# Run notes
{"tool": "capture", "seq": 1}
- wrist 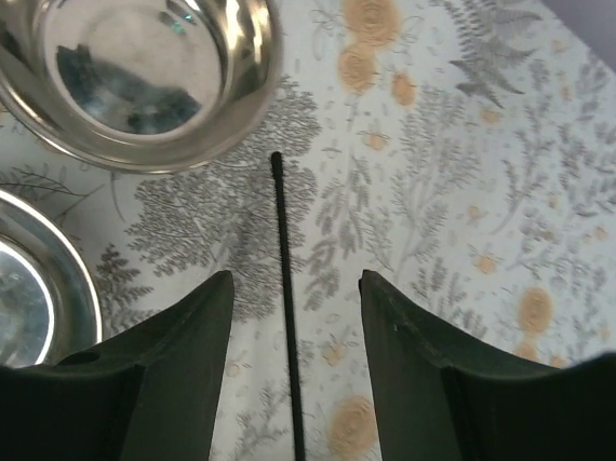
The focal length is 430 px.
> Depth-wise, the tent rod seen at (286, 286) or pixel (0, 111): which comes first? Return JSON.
{"answer": "pixel (0, 111)"}
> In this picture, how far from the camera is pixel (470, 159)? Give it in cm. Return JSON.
{"answer_cm": 32.6}
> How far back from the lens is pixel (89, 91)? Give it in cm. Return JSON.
{"answer_cm": 22.0}
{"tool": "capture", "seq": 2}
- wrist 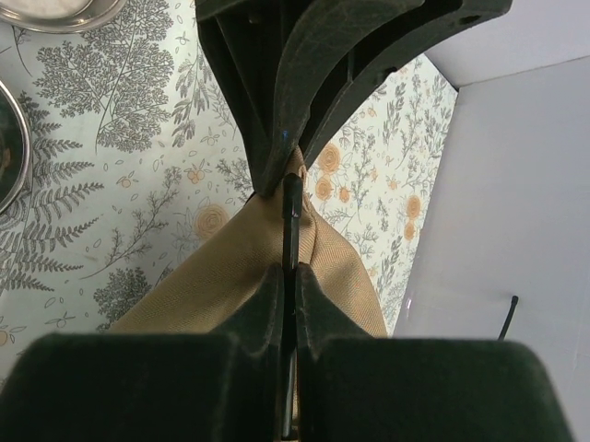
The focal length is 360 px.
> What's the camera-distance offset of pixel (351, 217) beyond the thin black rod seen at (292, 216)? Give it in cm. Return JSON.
{"answer_cm": 37.3}
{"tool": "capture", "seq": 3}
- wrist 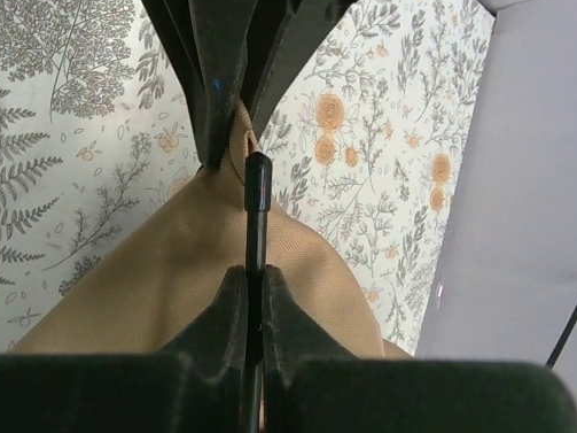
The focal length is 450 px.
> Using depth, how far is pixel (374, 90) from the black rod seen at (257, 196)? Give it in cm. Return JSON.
{"answer_cm": 42.4}
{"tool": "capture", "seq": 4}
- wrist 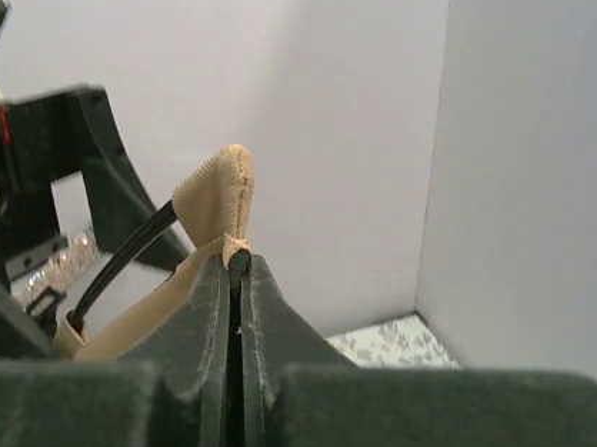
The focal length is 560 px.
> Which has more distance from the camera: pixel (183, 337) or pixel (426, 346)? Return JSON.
{"answer": "pixel (426, 346)"}
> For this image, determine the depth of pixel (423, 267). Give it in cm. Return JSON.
{"answer_cm": 90.4}
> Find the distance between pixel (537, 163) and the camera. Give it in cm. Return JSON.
{"answer_cm": 64.2}
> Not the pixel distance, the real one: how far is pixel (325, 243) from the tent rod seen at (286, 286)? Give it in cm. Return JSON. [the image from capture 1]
{"answer_cm": 3.8}
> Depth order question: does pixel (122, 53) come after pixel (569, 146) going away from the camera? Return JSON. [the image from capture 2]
{"answer": false}
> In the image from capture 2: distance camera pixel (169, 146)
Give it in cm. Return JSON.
{"answer_cm": 34.8}
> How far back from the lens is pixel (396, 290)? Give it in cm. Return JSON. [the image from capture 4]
{"answer_cm": 92.2}
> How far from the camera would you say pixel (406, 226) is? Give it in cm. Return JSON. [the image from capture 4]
{"answer_cm": 86.4}
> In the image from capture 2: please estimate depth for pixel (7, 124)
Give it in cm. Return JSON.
{"answer_cm": 25.0}
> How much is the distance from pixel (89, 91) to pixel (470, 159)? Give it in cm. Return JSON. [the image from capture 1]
{"answer_cm": 26.3}
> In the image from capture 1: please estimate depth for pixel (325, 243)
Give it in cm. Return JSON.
{"answer_cm": 27.5}
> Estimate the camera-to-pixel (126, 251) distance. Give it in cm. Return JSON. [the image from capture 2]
{"answer_cm": 33.2}
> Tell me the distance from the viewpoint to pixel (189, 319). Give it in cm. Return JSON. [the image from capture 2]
{"answer_cm": 14.2}
